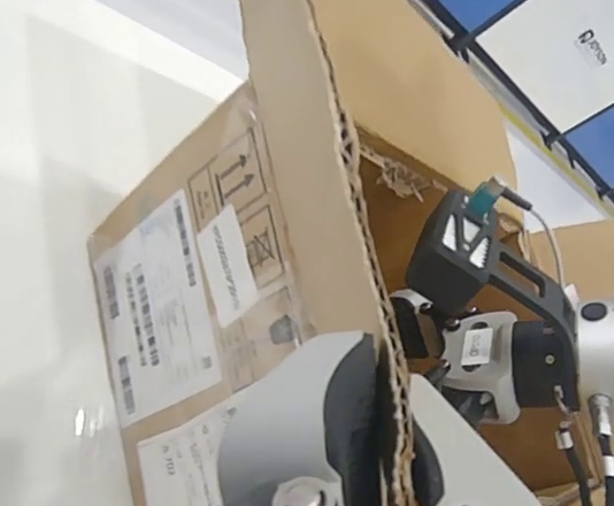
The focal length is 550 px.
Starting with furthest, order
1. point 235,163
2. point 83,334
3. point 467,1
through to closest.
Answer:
point 467,1
point 83,334
point 235,163

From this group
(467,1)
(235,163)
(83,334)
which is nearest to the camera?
(235,163)

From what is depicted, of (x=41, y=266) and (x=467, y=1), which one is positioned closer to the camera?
(x=41, y=266)

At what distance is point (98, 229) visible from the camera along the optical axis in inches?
13.87

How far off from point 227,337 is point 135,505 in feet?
0.403

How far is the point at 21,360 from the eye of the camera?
0.987 feet

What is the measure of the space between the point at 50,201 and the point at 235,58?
58.42 inches

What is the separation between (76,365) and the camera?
319mm

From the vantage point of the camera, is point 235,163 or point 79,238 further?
point 79,238

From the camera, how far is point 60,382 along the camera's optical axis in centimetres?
30.8

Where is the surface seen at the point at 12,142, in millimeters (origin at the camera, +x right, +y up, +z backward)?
(-170, 62, -362)

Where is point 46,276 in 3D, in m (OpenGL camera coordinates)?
(-0.146, -0.014, -0.334)

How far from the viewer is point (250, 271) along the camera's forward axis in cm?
24.6

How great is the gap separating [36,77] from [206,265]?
20.8cm

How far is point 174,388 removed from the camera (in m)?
0.277

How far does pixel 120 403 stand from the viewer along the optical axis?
315mm

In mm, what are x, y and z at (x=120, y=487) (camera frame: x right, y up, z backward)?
(-105, -128, -299)

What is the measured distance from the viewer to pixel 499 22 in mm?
3110

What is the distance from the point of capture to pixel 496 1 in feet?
9.764

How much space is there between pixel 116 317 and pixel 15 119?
0.138 m

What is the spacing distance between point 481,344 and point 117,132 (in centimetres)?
28.6

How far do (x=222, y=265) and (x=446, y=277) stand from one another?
0.106 metres
